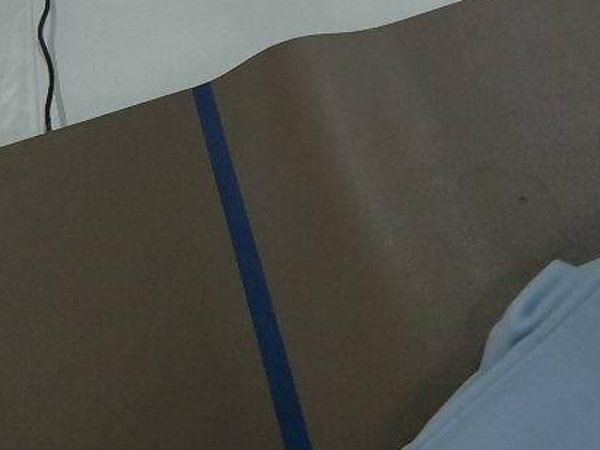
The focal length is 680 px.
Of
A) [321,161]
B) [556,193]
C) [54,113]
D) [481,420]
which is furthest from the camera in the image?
[54,113]

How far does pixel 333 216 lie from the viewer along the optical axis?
0.30 m

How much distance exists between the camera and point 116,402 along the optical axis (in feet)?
0.91

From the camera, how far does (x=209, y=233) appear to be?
12.08 inches

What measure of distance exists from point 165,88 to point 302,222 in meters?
0.23

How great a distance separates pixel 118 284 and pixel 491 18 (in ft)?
0.73

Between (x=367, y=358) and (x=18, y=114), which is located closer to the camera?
(x=367, y=358)

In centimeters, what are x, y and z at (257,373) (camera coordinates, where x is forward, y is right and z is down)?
(27.6, -1.7, 5.9)

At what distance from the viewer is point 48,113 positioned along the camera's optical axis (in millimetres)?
490

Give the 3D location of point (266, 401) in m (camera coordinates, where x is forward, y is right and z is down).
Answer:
(0.270, -0.013, 0.069)

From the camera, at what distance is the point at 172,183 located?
322 millimetres

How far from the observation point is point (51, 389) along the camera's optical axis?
0.934 ft

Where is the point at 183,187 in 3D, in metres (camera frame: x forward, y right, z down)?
(0.319, -0.055, -0.018)

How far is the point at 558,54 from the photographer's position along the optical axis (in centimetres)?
32.4

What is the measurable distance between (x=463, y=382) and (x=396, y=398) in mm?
26

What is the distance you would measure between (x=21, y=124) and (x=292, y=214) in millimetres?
279

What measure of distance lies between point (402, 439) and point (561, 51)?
0.20 meters

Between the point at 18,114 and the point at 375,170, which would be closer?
the point at 375,170

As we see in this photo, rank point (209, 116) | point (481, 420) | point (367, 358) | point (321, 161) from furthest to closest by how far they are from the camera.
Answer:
point (209, 116), point (321, 161), point (367, 358), point (481, 420)

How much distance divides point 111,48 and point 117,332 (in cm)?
29.2

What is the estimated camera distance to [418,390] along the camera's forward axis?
264 mm

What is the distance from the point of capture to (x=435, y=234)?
291 millimetres

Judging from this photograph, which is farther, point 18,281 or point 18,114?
point 18,114
